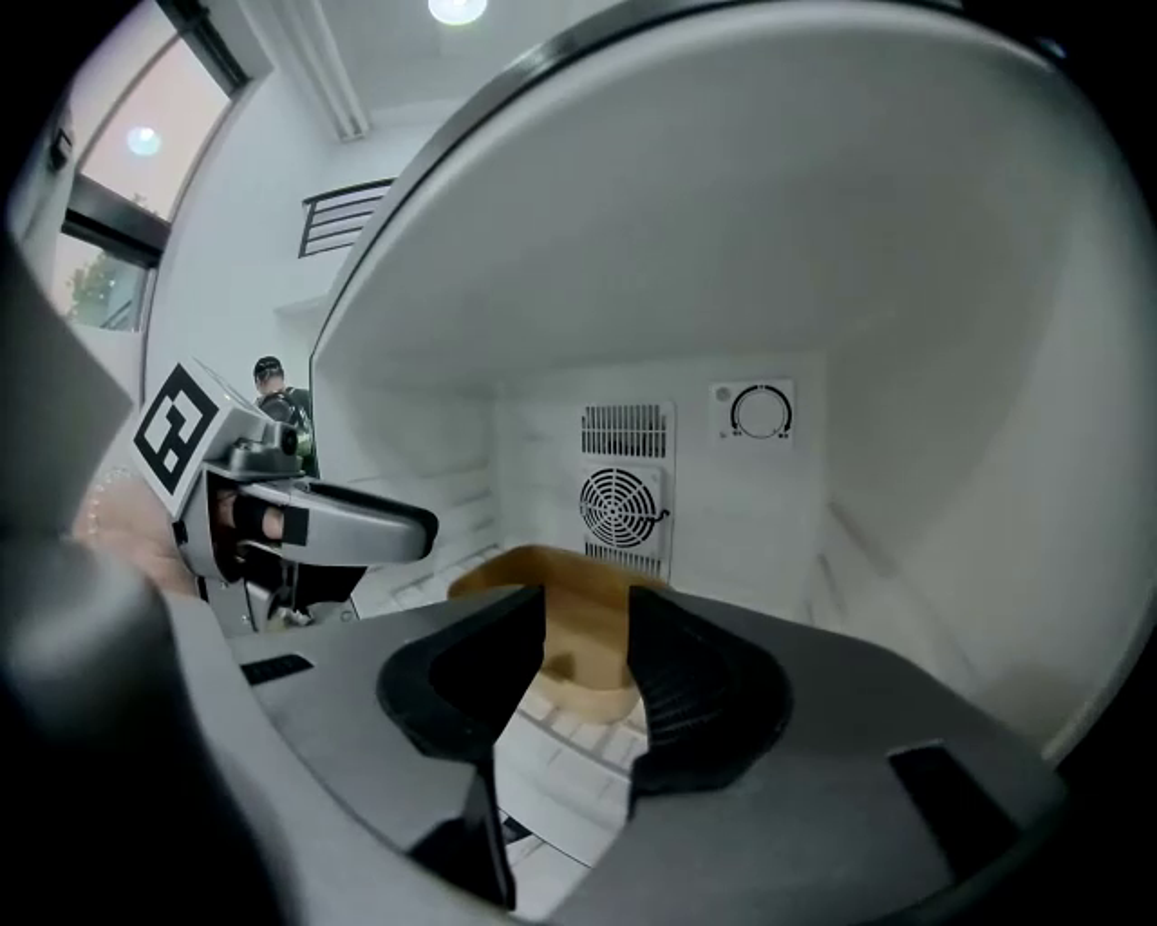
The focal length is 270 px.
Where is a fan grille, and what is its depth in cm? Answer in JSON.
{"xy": [617, 503], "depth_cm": 25.0}
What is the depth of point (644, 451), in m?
0.245
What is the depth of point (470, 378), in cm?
27.8
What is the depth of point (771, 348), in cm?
16.5
